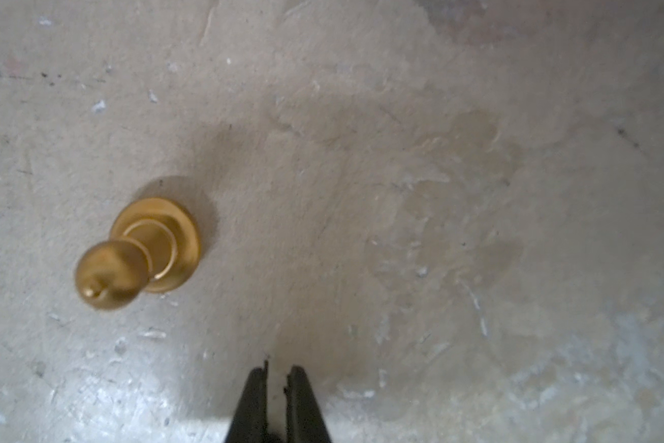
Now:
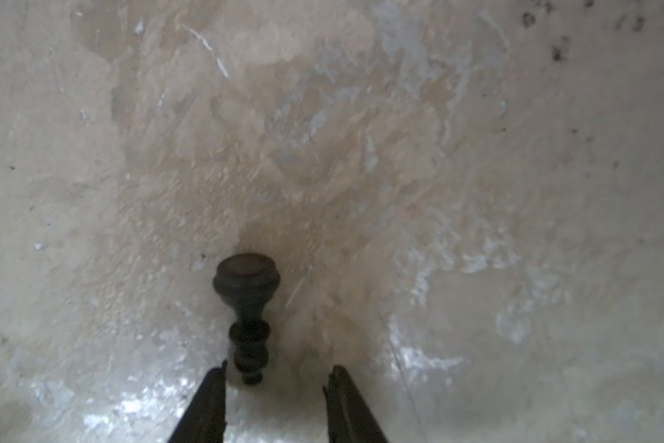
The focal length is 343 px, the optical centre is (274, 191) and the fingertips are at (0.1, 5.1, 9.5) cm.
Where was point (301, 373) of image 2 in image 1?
out of view
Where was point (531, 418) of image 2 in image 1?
out of view
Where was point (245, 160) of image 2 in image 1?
[479, 410]
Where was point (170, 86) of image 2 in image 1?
[435, 329]
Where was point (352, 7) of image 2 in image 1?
[602, 311]
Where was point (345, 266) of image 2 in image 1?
out of view
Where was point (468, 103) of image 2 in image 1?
out of view
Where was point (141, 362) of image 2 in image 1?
out of view
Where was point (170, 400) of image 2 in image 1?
out of view
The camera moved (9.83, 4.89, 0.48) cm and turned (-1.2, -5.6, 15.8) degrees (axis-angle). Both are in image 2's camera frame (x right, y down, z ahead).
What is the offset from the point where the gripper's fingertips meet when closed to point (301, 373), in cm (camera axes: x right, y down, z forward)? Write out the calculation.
Same point in image 1: out of view, so can't triangulate
Estimated depth ≈ 10.1 cm
Right of the camera ≈ 0.8 cm
Down from the camera ≈ 5.0 cm
Offset = (right, down, depth) - fingertips = (0.8, 5.0, 10.1) - (0.1, 5.1, 9.5) = (0.7, -0.1, 0.6) cm
Would the fingertips close on that exact spot? maybe
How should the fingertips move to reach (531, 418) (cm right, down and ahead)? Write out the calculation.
Same point in image 1: out of view, so can't triangulate
Estimated depth ≈ 9.9 cm
Right of the camera ≈ 7.4 cm
Down from the camera ≈ 6.1 cm
Offset = (right, down, depth) - fingertips = (7.4, 6.1, 9.9) - (0.1, 5.1, 9.5) = (7.3, 1.0, 0.4) cm
Would the fingertips close on that exact spot? no
